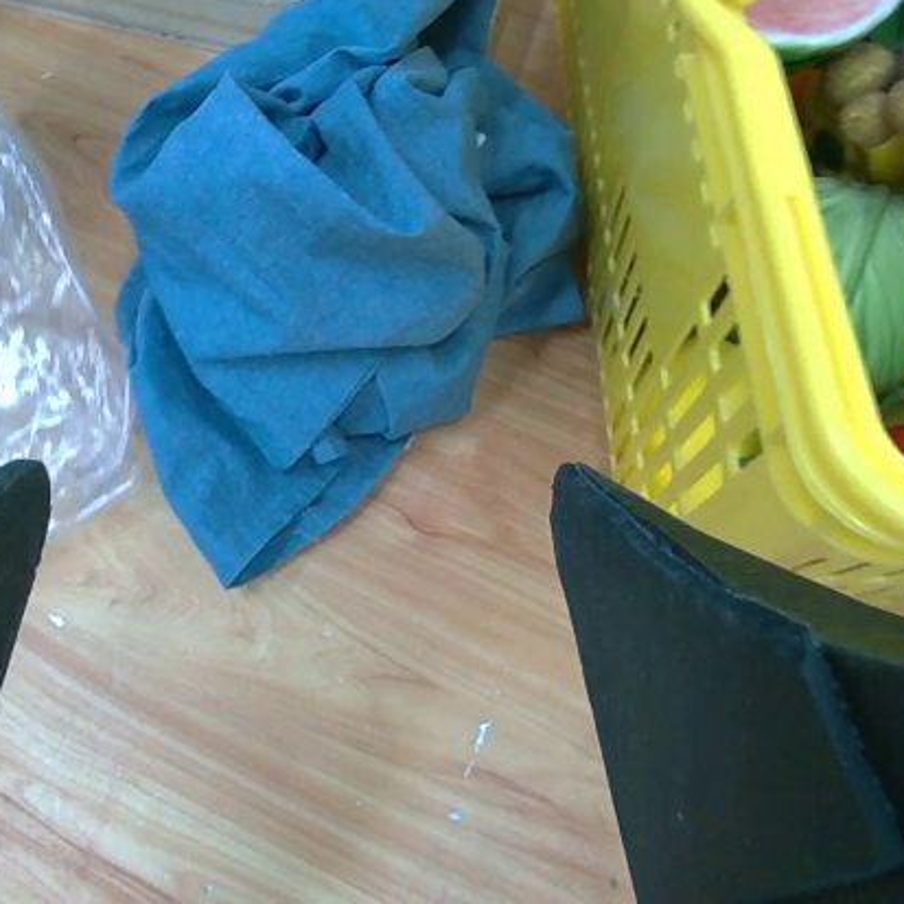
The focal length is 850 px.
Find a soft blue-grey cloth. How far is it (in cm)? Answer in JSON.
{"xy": [322, 230], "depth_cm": 31.9}
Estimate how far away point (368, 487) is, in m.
0.39
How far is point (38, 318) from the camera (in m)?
0.45
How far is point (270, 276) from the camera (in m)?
0.34
